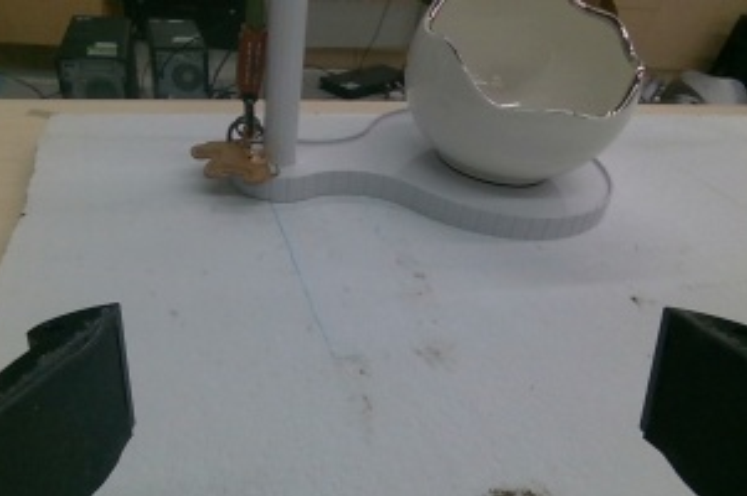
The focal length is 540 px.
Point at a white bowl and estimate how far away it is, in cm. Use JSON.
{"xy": [524, 68], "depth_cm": 36.8}
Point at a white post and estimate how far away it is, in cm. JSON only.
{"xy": [279, 102], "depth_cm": 30.0}
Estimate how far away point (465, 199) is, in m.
0.314
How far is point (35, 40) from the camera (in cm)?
207.4
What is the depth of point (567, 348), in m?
0.246
